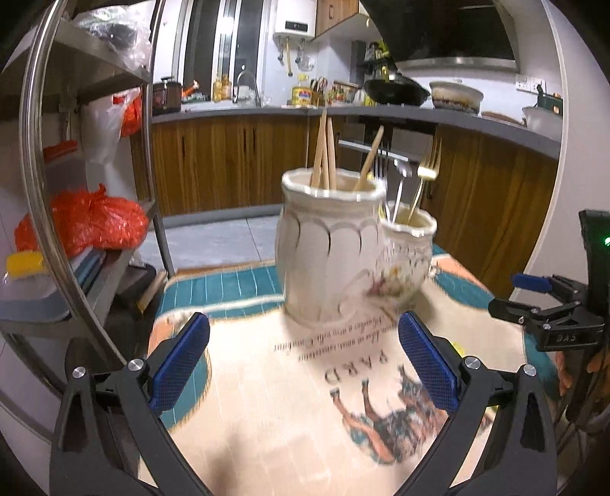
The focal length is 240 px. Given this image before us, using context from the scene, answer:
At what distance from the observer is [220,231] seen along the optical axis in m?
1.48

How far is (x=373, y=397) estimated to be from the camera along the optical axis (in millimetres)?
152

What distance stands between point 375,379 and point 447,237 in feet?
1.96

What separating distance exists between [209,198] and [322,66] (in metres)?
1.46

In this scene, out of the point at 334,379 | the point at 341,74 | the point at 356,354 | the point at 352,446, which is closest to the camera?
the point at 352,446

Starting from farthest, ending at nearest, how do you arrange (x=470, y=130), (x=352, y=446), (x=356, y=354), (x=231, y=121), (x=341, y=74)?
1. (x=341, y=74)
2. (x=231, y=121)
3. (x=470, y=130)
4. (x=356, y=354)
5. (x=352, y=446)

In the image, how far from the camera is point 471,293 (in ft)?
0.87

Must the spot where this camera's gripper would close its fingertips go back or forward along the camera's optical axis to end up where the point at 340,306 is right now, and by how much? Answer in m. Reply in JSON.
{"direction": "forward", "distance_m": 0.064}

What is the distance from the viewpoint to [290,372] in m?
0.17

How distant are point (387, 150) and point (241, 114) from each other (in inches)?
38.07

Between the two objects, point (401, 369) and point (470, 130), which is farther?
point (470, 130)

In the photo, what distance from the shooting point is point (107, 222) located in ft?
1.18

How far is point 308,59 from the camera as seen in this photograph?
61.89 inches

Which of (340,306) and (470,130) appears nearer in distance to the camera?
(340,306)

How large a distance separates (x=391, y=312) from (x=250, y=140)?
144.0cm

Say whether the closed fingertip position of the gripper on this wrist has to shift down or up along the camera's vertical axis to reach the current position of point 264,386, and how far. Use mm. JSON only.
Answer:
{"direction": "down", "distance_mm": 71}

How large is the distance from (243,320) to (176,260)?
115.7 cm

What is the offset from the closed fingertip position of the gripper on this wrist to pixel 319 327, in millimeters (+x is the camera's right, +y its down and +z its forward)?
(18, 40, 87)

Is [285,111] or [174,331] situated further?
[285,111]

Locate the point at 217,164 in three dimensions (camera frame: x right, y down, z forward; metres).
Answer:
(-0.541, -0.556, 1.379)

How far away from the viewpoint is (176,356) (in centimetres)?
7.5

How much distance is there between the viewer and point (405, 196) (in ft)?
2.49

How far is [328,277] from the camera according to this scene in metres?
0.17

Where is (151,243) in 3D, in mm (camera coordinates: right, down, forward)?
(-985, -46, 1311)

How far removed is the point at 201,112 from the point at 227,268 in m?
1.34

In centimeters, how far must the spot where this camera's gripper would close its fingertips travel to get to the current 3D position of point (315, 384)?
8.0

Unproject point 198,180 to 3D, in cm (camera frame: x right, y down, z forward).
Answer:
(-67.6, -45.8, 138.6)
